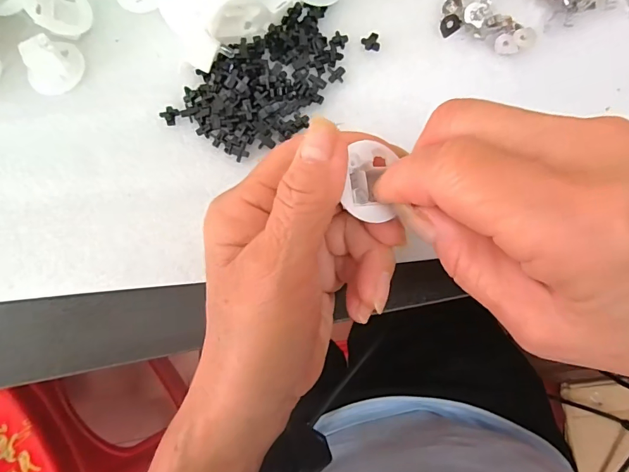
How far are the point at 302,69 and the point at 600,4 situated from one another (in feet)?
0.572

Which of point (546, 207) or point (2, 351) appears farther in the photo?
point (2, 351)

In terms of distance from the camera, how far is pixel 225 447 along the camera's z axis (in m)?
0.157

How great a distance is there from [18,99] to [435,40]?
0.800ft

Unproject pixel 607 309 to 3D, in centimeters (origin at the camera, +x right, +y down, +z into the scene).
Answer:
(7.7, 1.9, 10.3)

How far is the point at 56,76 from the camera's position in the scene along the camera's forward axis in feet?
0.782

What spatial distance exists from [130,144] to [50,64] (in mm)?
63

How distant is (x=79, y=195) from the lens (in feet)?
0.750

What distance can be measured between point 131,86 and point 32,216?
0.298 ft

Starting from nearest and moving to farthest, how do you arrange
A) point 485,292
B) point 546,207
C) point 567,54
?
point 546,207
point 485,292
point 567,54

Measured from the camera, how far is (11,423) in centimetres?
54.4

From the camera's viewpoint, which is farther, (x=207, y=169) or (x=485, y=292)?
(x=207, y=169)

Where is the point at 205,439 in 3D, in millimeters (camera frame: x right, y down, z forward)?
(-42, 78, 156)

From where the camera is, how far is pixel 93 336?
0.738 ft

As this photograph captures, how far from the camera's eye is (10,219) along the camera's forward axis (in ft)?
0.751

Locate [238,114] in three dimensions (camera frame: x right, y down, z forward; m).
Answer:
(-0.042, -0.067, 0.227)

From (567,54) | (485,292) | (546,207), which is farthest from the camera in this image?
(567,54)

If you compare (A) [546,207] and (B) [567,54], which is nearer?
(A) [546,207]

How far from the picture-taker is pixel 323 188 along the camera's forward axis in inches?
5.71

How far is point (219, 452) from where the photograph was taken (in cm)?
15.7

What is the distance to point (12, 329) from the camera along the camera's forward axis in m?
0.230

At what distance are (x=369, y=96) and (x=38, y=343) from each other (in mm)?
228

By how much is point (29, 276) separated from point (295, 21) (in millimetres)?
203
